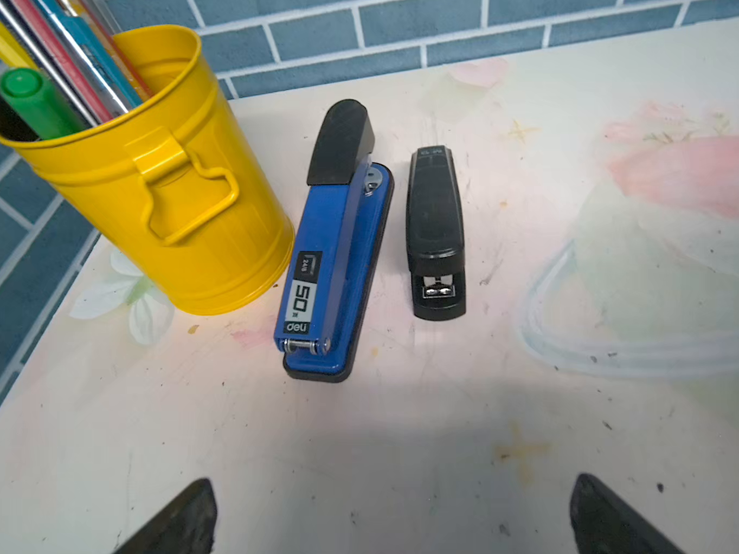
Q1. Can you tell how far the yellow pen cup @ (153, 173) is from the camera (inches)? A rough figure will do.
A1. Approximately 6 in.

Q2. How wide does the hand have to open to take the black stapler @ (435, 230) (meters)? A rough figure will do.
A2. Around 0.03 m across.

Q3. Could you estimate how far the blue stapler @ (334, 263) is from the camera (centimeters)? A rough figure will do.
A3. 18 cm from the camera.

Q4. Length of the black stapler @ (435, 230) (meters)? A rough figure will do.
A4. 0.11 m, roughly.

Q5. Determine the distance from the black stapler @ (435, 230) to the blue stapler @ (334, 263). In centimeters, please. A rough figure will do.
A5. Around 5 cm, point to point.

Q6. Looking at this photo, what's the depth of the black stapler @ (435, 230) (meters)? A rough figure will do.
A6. I'd estimate 0.18 m.

